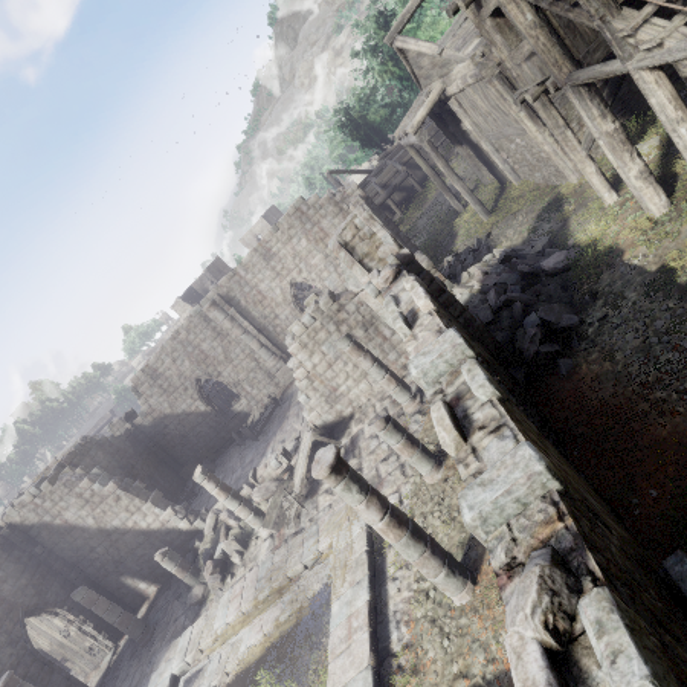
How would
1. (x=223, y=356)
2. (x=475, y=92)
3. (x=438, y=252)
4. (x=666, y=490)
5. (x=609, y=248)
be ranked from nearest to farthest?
(x=666, y=490) → (x=609, y=248) → (x=475, y=92) → (x=438, y=252) → (x=223, y=356)

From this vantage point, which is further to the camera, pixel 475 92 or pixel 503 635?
pixel 475 92

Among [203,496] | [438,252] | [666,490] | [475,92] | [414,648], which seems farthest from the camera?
[203,496]

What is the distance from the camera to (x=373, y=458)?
15.8 metres

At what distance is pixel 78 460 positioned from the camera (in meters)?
26.0

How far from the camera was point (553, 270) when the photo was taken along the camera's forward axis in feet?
43.9

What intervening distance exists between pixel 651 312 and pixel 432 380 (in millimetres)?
6425

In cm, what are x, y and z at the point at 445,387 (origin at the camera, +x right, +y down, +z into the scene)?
(123, 50, 608)

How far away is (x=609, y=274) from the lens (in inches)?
471

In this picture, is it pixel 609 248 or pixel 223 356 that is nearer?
pixel 609 248

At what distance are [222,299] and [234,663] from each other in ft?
56.6

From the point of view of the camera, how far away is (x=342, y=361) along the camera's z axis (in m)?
18.4

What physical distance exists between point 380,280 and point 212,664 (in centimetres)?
1280

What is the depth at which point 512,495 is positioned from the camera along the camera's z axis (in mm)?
3956

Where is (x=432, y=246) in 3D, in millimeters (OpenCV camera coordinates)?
(4788, -5322, 26082)

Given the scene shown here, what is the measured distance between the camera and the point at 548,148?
632 inches

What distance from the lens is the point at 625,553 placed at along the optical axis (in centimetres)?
422

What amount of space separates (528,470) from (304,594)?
12.0m

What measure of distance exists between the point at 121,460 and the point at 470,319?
23801 millimetres

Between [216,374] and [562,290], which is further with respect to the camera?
[216,374]

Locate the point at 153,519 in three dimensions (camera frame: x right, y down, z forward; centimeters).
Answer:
(-794, 723, 2095)

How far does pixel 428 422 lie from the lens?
14.8 metres

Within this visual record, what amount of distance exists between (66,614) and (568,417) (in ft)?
69.6
